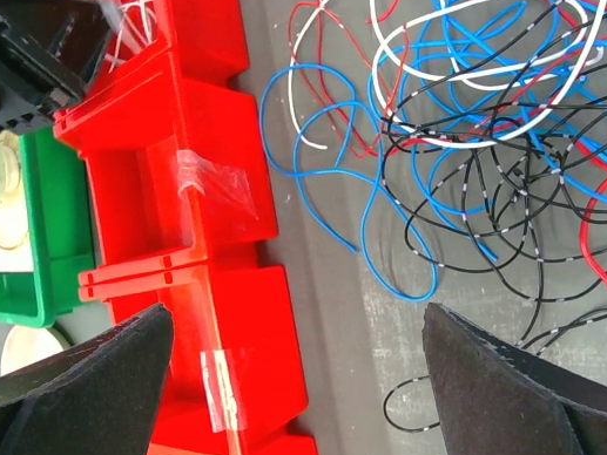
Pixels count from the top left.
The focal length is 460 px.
Depth-wise, which is further back, pixel [63, 176] or pixel [339, 154]?
Answer:
Pixel [63, 176] is farther.
Depth-wise, which is further back, pixel [454, 439] or pixel [236, 65]?
Answer:
Pixel [236, 65] is farther.
Depth-wise, which is further back, pixel [372, 332] or pixel [572, 127]?
Answer:
Pixel [372, 332] is farther.
Is pixel [7, 89] out past 51 cm from the camera? Yes or no?
Answer:
no
